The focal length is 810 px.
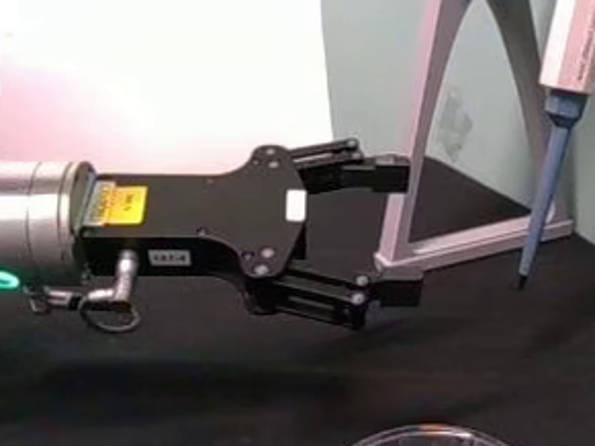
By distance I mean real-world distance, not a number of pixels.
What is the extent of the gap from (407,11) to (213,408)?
0.52 meters

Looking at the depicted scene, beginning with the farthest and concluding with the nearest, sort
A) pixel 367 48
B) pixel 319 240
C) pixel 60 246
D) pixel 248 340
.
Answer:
pixel 367 48 > pixel 319 240 > pixel 248 340 > pixel 60 246

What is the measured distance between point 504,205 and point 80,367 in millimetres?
381

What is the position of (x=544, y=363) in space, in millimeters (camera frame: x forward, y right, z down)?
(452, 144, 81)

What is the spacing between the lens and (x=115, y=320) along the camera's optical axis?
1.259ft

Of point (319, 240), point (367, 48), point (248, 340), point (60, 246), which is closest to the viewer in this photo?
point (60, 246)

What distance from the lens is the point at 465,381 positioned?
0.44 meters

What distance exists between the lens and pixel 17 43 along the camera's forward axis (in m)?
0.97

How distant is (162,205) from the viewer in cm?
36.9

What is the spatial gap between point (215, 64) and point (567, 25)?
701mm

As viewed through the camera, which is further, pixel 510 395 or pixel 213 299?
pixel 213 299

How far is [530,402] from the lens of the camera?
0.42 metres

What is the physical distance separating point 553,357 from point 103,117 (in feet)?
2.33

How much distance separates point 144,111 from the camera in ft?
3.38

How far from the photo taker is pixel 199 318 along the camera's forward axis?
1.802ft

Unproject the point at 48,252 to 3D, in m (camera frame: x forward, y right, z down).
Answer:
(0.357, -0.104, 0.013)

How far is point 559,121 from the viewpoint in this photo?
0.39 m

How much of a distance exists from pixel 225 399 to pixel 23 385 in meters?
0.13

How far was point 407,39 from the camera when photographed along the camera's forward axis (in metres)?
0.84

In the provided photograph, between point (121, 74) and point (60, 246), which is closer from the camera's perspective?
point (60, 246)

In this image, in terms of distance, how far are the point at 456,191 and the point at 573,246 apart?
157 millimetres

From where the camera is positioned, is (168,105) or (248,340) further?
(168,105)

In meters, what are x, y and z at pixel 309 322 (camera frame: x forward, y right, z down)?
(0.527, 0.009, 0.065)
